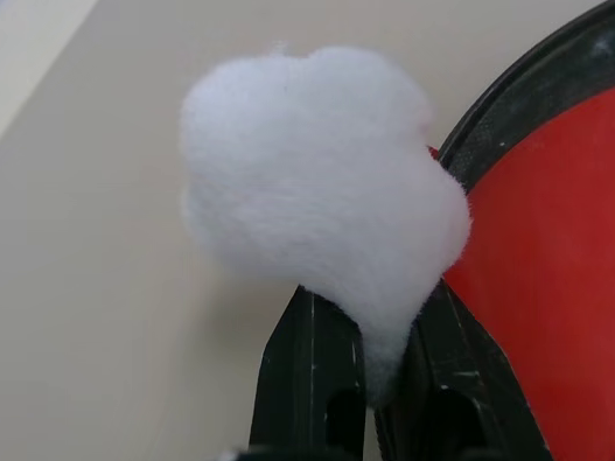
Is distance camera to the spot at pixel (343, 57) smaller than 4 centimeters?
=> No.
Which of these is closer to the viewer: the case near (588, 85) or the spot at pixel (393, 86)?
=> The spot at pixel (393, 86).
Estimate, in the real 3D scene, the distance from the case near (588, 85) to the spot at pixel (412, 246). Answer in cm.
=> About 9.1 centimeters.
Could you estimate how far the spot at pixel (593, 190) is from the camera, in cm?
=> About 11.0 centimeters.
